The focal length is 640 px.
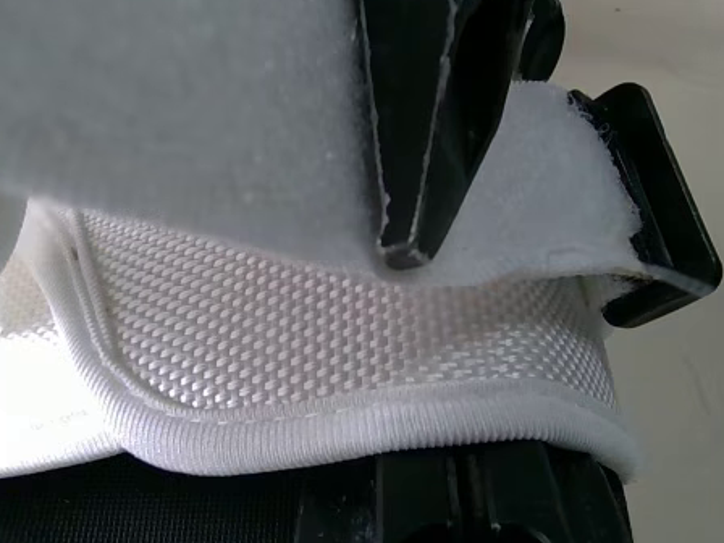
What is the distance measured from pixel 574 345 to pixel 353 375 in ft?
0.09

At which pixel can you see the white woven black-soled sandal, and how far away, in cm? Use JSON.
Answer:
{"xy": [335, 335], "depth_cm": 7.2}

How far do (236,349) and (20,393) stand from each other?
3.8 centimetres

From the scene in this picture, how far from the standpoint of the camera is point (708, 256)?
0.09m

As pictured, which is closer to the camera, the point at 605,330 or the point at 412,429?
the point at 412,429

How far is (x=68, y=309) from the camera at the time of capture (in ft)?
0.27

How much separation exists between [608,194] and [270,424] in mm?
53

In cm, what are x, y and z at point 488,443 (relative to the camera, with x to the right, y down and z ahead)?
(1.3, 1.7, 6.3)

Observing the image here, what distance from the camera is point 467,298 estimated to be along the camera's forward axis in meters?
0.07

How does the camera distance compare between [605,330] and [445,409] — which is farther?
[605,330]

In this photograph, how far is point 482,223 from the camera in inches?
2.84

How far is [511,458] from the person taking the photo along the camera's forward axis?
61mm

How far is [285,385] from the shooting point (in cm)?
7.0

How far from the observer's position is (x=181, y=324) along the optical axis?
0.08 meters

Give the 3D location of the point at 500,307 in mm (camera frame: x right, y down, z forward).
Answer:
(16, 4, 72)

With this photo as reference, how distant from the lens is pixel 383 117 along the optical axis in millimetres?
59
